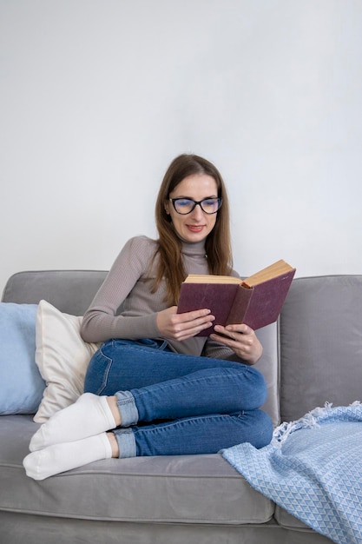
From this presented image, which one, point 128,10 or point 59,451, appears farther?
point 128,10

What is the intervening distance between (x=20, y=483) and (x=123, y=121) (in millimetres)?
1740

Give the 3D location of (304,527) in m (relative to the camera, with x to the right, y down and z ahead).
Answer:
(0.29, 0.59, 1.41)

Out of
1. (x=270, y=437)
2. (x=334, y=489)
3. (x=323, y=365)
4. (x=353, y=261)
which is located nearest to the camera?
(x=334, y=489)

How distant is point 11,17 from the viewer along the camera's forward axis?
2.80 m

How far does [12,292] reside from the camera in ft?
7.73

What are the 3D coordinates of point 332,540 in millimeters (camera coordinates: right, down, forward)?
(351, 624, 1412)

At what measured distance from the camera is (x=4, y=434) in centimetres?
166

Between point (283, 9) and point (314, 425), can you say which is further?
point (283, 9)

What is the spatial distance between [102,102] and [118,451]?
1.74 meters

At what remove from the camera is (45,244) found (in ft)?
9.21

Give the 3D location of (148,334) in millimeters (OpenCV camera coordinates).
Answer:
(-94, 181, 1774)

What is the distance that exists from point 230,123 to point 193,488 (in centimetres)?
171

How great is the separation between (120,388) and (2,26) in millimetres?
1963

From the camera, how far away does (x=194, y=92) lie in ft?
8.83

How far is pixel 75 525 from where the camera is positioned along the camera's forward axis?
150 centimetres

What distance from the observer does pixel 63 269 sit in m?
2.56

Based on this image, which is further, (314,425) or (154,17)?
(154,17)

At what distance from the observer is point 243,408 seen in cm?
162

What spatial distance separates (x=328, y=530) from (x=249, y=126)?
1781 mm

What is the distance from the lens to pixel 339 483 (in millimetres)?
1376

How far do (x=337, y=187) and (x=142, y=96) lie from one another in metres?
0.95

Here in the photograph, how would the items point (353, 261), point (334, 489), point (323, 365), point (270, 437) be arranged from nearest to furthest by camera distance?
point (334, 489), point (270, 437), point (323, 365), point (353, 261)
